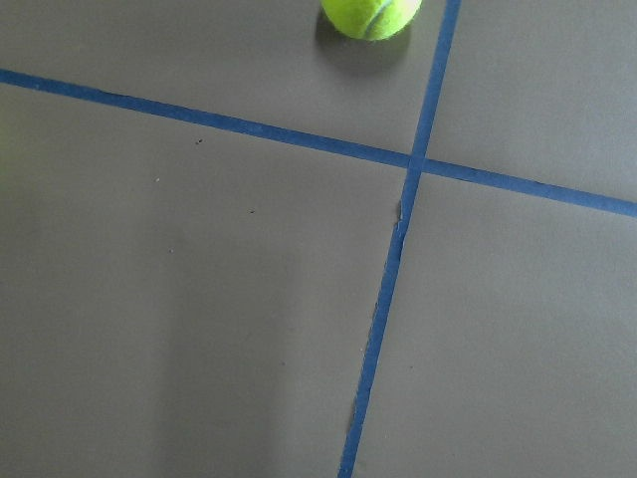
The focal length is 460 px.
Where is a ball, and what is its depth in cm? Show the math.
Location: (359, 19)
Edge pixels: (329, 20), (410, 20)
Span in pixels = 410 - 329 = 81 px
True span ≈ 5.2 cm
Depth = focal length · true span / span in pixels = 460 · 5.2 / 81 = 29.5 cm
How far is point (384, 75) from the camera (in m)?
0.333
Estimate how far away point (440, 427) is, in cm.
34.1
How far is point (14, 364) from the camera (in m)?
0.353
